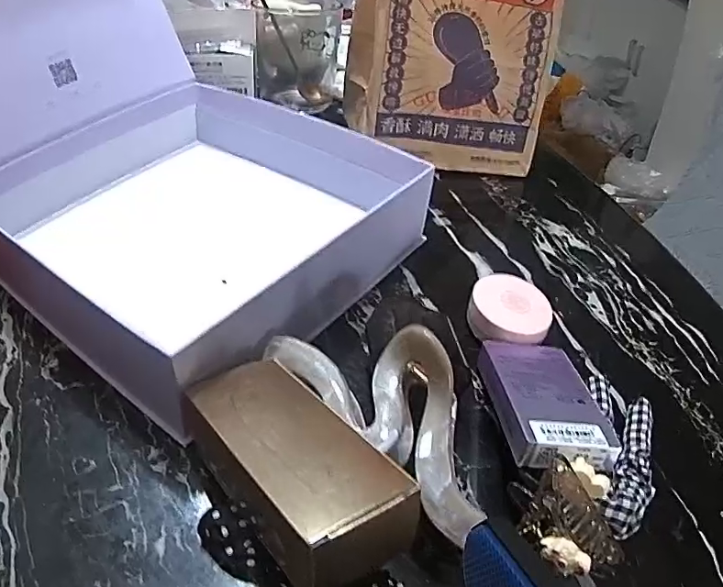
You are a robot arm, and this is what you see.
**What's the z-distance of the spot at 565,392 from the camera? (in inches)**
10.3

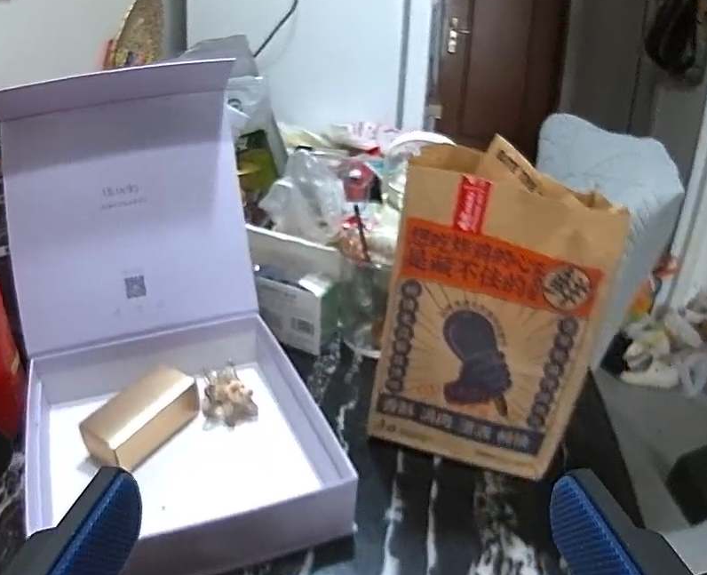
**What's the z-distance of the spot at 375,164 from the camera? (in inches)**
34.4

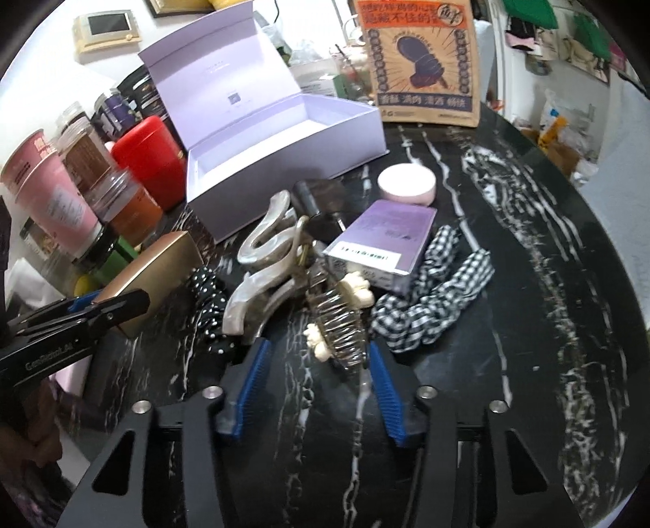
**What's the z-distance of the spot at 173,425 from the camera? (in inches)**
2.5

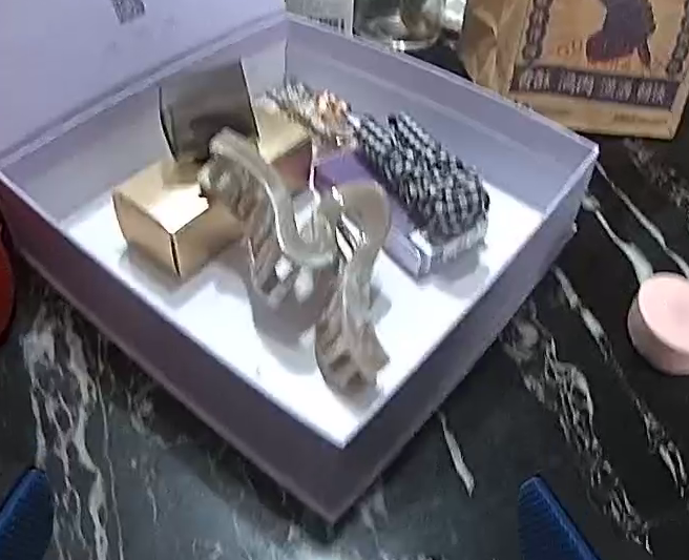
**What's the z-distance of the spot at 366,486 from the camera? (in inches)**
9.5

